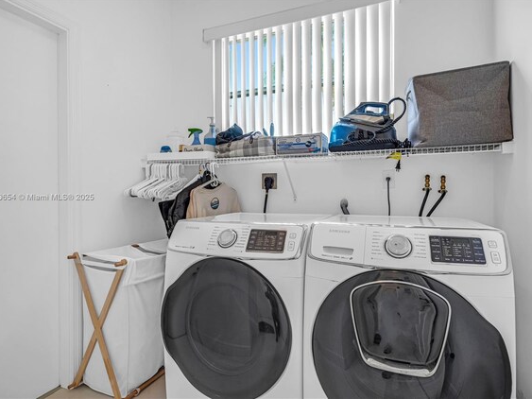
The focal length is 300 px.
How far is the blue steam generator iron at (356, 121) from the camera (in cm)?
163.7
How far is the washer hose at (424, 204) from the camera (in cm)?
173.5
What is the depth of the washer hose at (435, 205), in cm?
171.4
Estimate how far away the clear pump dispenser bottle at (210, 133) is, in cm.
215.4
